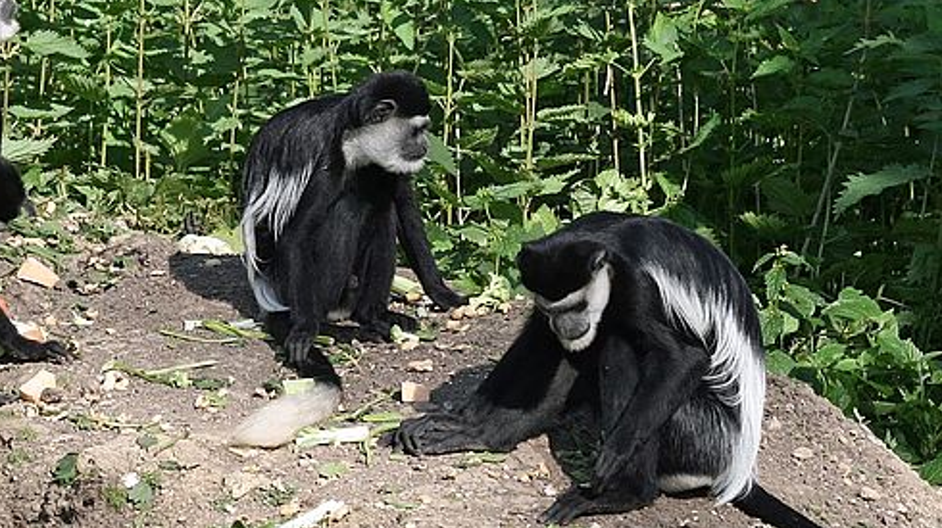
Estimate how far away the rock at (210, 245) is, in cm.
683.6
